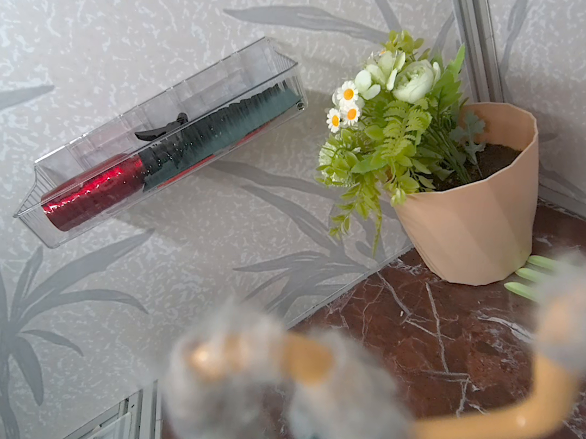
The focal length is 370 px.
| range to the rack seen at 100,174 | 421 mm |
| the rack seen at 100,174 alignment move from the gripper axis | Left: 220 mm / down: 75 mm |
